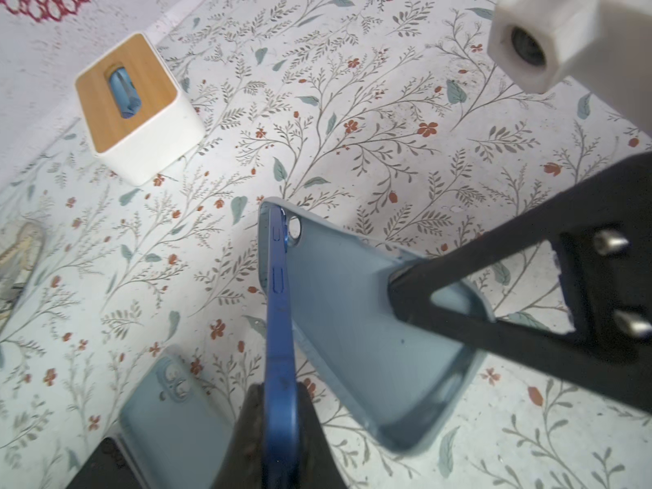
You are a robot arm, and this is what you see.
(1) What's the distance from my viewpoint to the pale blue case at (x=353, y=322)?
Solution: 138 mm.
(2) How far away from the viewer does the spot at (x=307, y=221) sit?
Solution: About 155 mm.
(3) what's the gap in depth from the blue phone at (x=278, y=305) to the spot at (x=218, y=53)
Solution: 299 mm behind.
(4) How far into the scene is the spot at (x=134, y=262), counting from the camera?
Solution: That's 280 mm.
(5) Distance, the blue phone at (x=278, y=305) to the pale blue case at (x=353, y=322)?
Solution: Somewhere around 59 mm.
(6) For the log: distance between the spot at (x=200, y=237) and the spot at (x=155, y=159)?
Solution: Around 118 mm, point to point.
